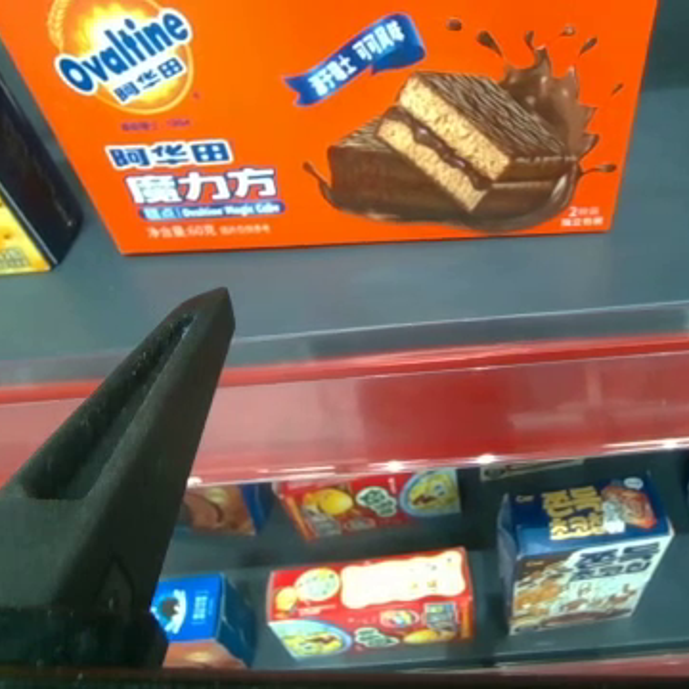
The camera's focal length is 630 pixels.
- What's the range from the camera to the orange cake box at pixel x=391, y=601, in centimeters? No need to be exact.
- 42 centimeters
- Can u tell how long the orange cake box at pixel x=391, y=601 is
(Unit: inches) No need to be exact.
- 6 inches
